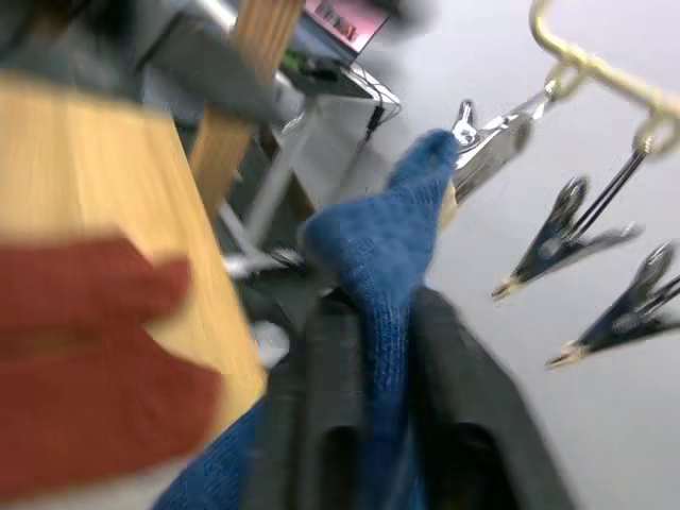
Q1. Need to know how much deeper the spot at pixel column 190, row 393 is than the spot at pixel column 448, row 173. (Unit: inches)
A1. 5.4 in

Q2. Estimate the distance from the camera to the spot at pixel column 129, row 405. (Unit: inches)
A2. 9.4 in

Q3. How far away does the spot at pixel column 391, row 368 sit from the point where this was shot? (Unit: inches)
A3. 2.8 in

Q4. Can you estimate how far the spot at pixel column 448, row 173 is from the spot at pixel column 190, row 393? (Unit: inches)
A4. 8.6 in

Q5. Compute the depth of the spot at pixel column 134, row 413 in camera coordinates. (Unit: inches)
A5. 9.4 in

